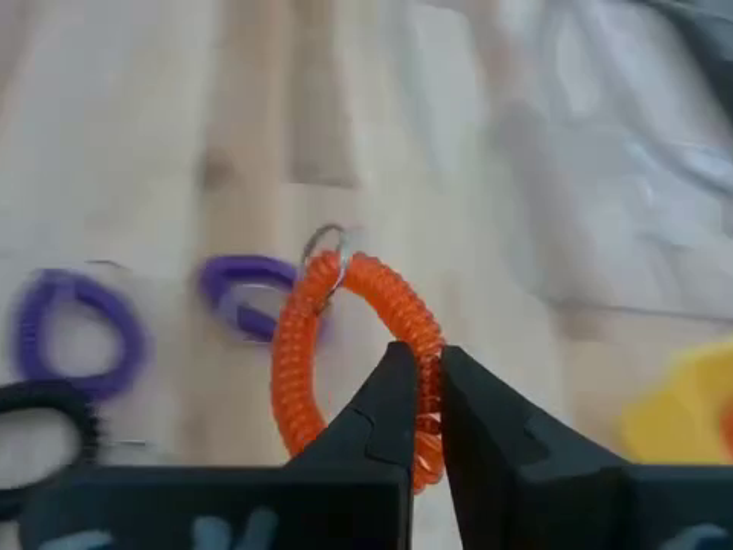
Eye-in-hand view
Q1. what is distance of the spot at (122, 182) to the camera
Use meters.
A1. Approx. 0.23 m

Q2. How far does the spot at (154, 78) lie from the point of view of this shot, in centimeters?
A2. Approx. 27 cm

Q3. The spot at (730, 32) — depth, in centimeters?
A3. Approx. 42 cm

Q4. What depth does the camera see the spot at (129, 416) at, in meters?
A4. Approx. 0.18 m

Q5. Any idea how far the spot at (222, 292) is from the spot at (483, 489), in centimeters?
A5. Approx. 16 cm

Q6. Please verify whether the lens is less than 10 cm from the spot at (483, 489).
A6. Yes

